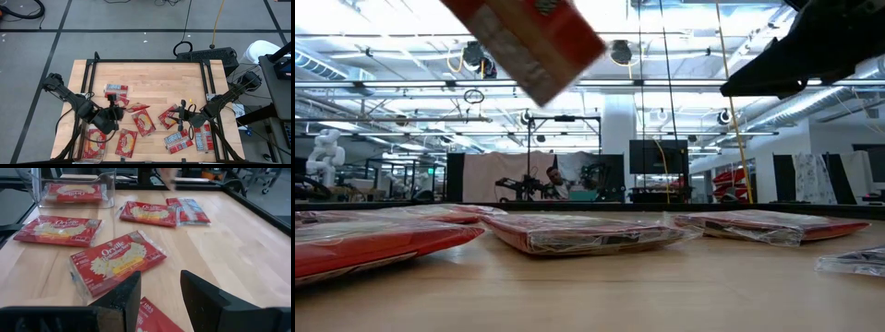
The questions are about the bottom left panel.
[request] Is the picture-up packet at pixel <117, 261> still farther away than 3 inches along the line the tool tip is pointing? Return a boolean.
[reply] true
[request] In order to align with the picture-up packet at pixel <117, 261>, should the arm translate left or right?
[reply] left
